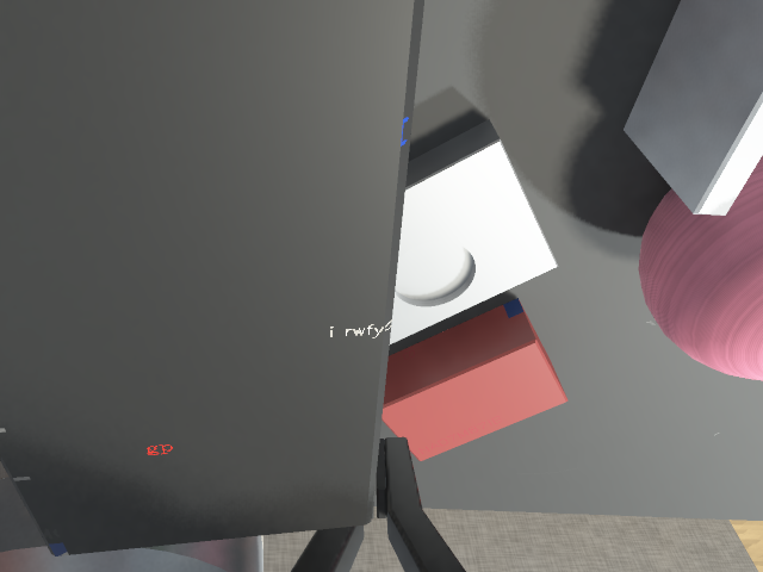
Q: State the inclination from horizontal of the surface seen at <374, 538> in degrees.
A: 90 deg
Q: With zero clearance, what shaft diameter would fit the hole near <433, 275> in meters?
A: 0.027 meters
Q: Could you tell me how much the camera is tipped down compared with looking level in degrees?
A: 47 deg
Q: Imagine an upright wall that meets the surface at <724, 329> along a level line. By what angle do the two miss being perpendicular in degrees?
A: 50 deg
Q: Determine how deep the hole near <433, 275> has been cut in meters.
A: 0.003 meters
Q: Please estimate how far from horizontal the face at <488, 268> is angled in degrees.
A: 0 deg
